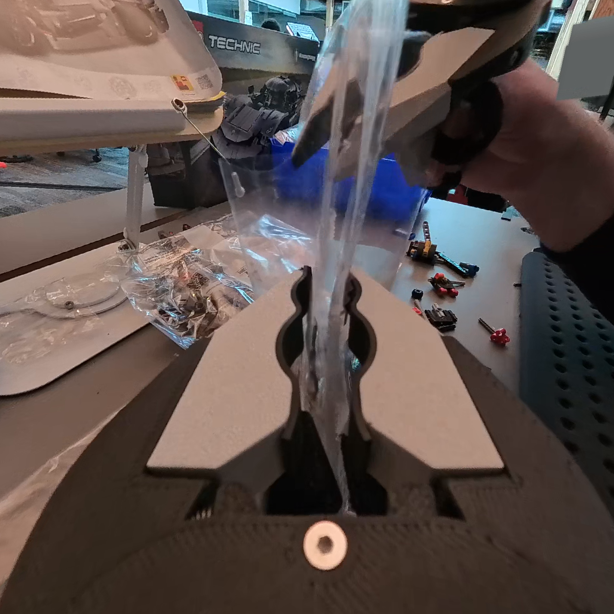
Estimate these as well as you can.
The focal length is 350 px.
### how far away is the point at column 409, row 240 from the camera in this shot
54.7 cm

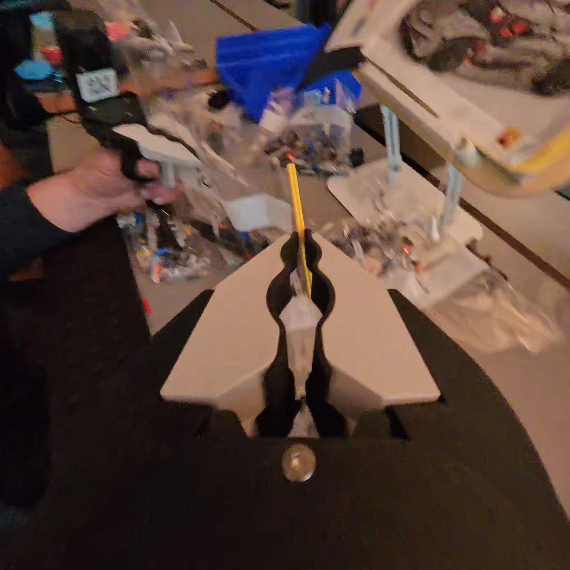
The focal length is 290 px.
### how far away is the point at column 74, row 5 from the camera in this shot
97.0 cm

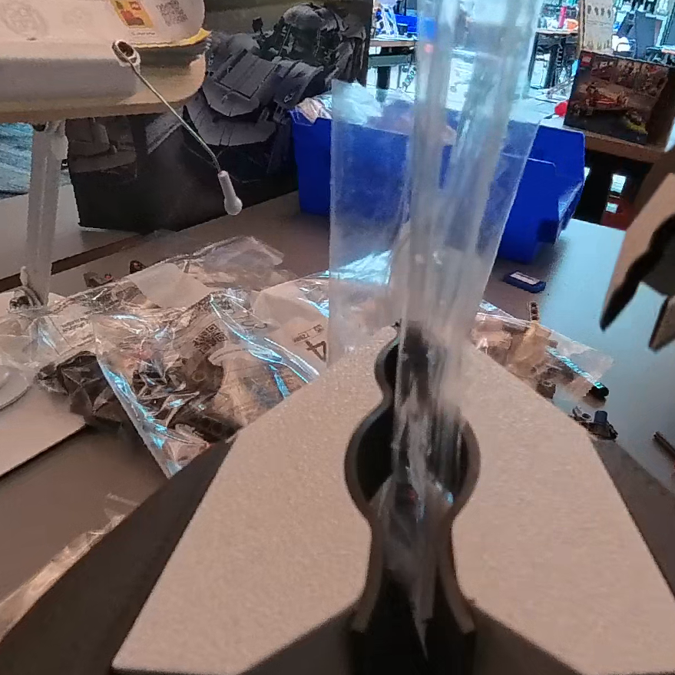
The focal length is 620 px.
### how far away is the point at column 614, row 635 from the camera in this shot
6.1 cm

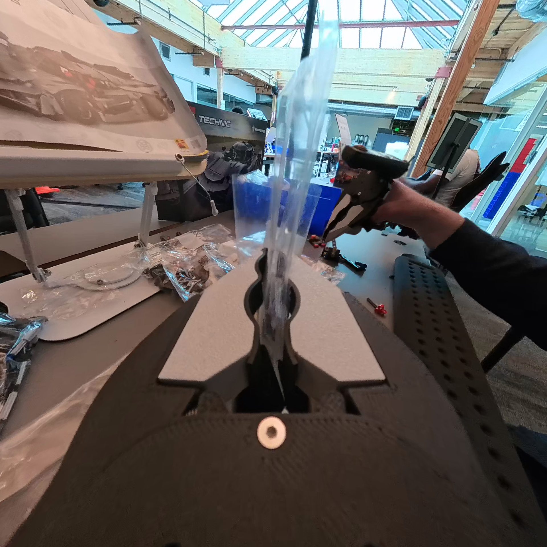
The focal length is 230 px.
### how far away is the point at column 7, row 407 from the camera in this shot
18.2 cm

